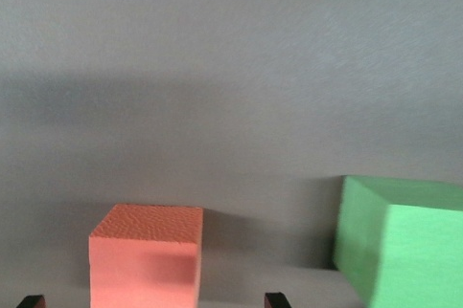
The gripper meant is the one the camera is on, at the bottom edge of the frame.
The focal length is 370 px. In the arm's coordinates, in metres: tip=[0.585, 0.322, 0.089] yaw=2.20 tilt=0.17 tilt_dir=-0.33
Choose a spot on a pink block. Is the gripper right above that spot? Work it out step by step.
Pink block: at (145, 247)
Going straight down, the gripper lands at: (164, 274)
Gap right in the picture ≈ -0.009 m
Gap up in the picture ≈ 0.014 m
Picture right, in the arm's axes = (cos(yaw), sin(yaw)) = (cos(2.20), sin(2.20)) = (-0.589, 0.808)
Picture up, in the arm's axes = (-sin(yaw), cos(yaw)) = (-0.808, -0.589)
Move = gap right × picture right + gap up × picture up = -0.009 × (-0.589, 0.808) + 0.014 × (-0.808, -0.589) = (-0.006, -0.016) m
Goal = tip + move = (0.585, 0.322) + (-0.006, -0.016) = (0.579, 0.306) m
Length of the move = √((-0.006)² + (-0.016)²) = 0.017 m
Lined up (within 0.02 m)? 0.017 < 0.02, so yes
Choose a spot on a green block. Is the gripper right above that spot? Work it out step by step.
Green block: at (409, 252)
Going straight down, the gripper lands at: (164, 274)
Gap right in the picture ≈ 0.119 m
Gap up in the picture ≈ 0.012 m
Picture right, in the arm's axes = (cos(yaw), sin(yaw)) = (cos(2.20), sin(2.20)) = (-0.589, 0.808)
Picture up, in the arm's axes = (-sin(yaw), cos(yaw)) = (-0.808, -0.589)
Move = gap right × picture right + gap up × picture up = 0.119 × (-0.589, 0.808) + 0.012 × (-0.808, -0.589) = (-0.080, 0.089) m
Goal = tip + move = (0.585, 0.322) + (-0.080, 0.089) = (0.505, 0.411) m
Length of the move = √((-0.080)² + 0.089²) = 0.120 m
Lined up (within 0.02 m)? 0.120 ≥ 0.02, so no
